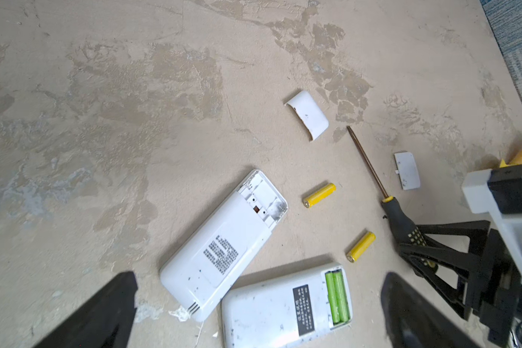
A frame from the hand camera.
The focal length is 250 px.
Q1. fingertips to the yellow-green battery @ (x=328, y=189) under 20 inches?
A1. yes

